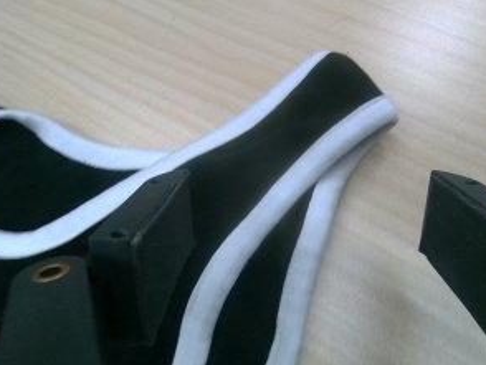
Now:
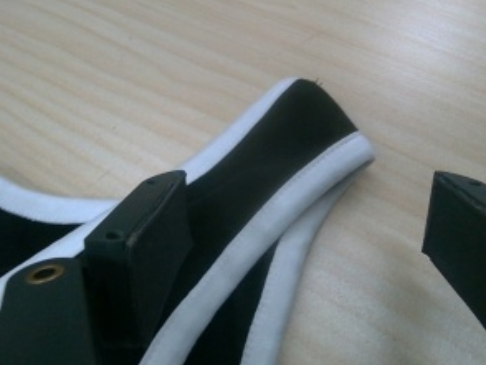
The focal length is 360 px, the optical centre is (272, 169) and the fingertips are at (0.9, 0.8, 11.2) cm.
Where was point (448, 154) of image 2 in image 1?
[461, 122]
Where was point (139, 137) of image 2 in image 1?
[185, 102]
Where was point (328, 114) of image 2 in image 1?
[356, 81]
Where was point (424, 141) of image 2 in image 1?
[439, 110]
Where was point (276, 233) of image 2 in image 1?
[309, 183]
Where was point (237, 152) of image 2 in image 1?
[274, 114]
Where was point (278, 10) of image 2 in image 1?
out of view
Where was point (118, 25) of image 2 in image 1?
[161, 6]
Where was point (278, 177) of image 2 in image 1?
[314, 133]
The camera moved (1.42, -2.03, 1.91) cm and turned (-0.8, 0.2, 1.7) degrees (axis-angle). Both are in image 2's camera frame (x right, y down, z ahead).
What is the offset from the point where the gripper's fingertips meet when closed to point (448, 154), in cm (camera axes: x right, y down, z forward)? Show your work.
In image 1: (461, 122)
Lens distortion: small
Without the rotation = (461, 122) rotated by (0.8, -0.2, -1.7) degrees = (458, 111)
Disparity in y = 111 - 154 = -43 px
Pixels from centre = 111 - 169 = -58 px
Depth = (focal length · move down - pixels from centre · move ahead) / disparity = (360 · (-2.03) - (-58) · 1.91) / (-43) = (-730.8 - (-110.78)) / (-43) = -620.02 / (-43) = 14.4 cm
Right of the camera = (x - centre x) · depth / focal length = (448 - 272) · 14.4 / 360 = 7.0 cm
Down from the camera = (y - centre y) · depth / focal length = (154 - 169) · 14.4 / 360 = -0.6 cm
Offset = (right, down, depth) - fingertips = (7.0, -0.6, 14.4) - (0.9, 0.8, 11.2) = (6.1, -1.4, 3.2) cm
Would closing now pinch that exact spot? no
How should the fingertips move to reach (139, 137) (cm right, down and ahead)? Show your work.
In image 1: (185, 102)
Lens distortion: small
Without the rotation = (185, 102) rotated by (0.8, -0.2, -1.7) degrees = (181, 99)
Disparity in x = 181 - 139 = 42 px
Pixels from centre = 181 - 272 = -91 px
Depth = (focal length · move right - pixels from centre · move ahead) / disparity = (360 · 1.42 - (-91) · 1.91) / 42 = (511.2 - (-173.81)) / 42 = 685.01 / 42 = 16.3 cm
Right of the camera = (x - centre x) · depth / focal length = (139 - 272) · 16.3 / 360 = -6.0 cm
Down from the camera = (y - centre y) · depth / focal length = (137 - 169) · 16.3 / 360 = -1.4 cm
Offset = (right, down, depth) - fingertips = (-6.0, -1.4, 16.3) - (0.9, 0.8, 11.2) = (-6.9, -2.2, 5.1) cm
Would closing now pinch that exact spot? no
